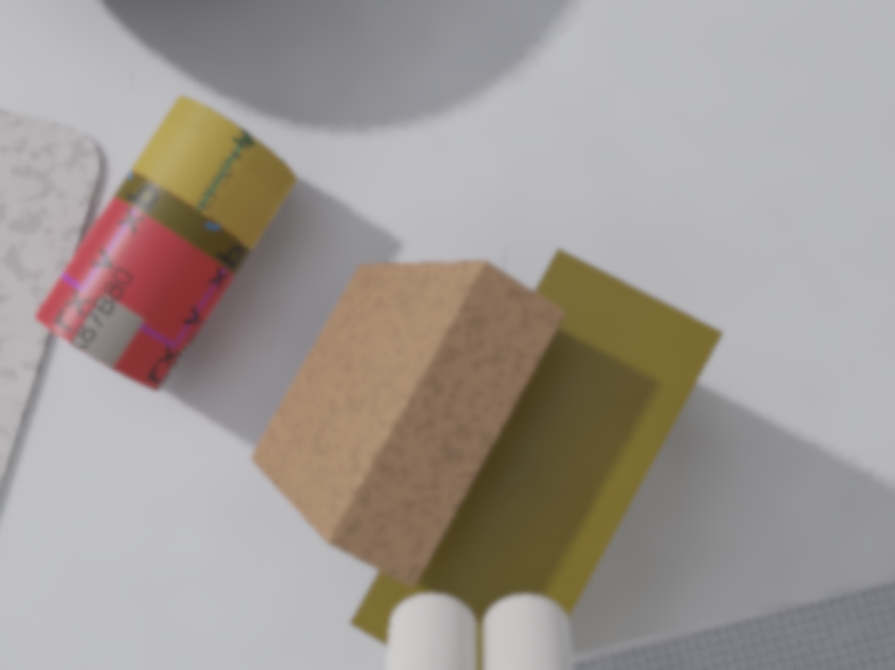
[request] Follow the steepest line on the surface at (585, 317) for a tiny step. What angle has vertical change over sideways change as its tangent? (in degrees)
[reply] 0
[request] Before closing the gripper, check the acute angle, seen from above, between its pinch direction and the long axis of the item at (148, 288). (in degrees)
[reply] 58
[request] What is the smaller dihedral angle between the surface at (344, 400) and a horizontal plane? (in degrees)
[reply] 62
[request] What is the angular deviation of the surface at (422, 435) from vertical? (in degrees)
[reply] 62
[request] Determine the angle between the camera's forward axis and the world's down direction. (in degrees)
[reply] 12
